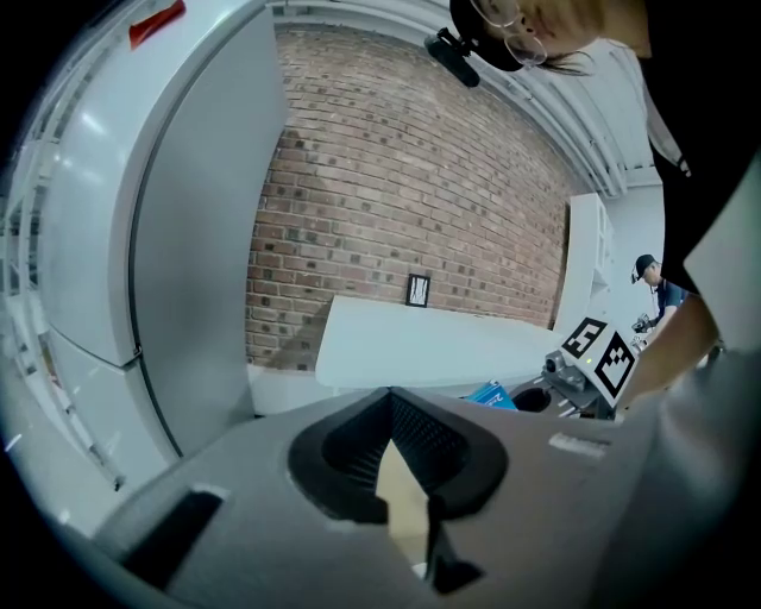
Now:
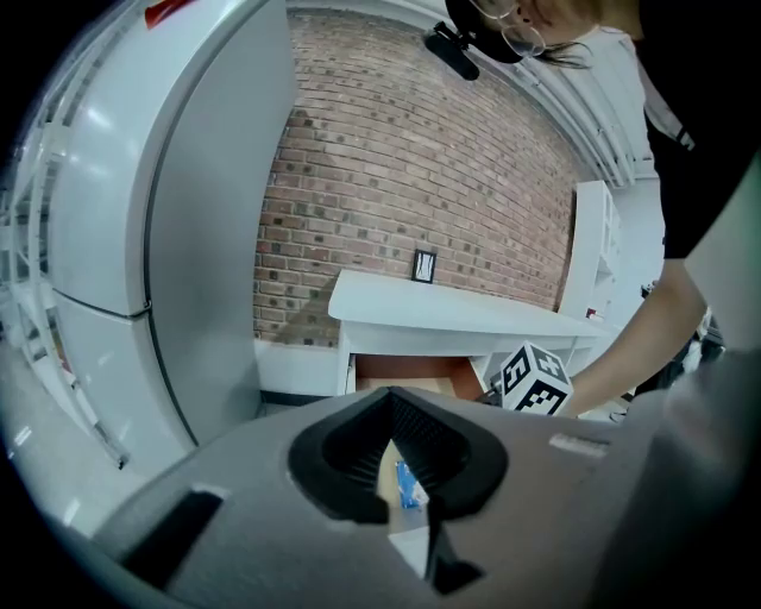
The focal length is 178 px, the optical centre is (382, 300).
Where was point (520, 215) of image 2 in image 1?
[514, 234]
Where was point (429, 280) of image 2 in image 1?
[424, 303]
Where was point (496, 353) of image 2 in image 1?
hidden
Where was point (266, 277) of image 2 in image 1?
[259, 303]
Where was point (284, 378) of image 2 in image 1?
[279, 404]
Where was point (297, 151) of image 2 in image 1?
[289, 174]
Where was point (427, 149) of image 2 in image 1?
[420, 170]
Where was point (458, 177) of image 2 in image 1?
[451, 198]
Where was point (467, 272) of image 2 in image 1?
[462, 294]
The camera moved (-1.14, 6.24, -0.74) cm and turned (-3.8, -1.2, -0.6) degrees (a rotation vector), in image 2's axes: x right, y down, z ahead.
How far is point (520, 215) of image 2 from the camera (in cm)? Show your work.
In image 1: (514, 234)
Lens distortion: too large to triangulate
Estimated depth ≈ 91.3 cm
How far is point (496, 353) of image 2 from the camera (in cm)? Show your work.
In image 1: hidden, so can't triangulate
Estimated depth ≈ 37.4 cm
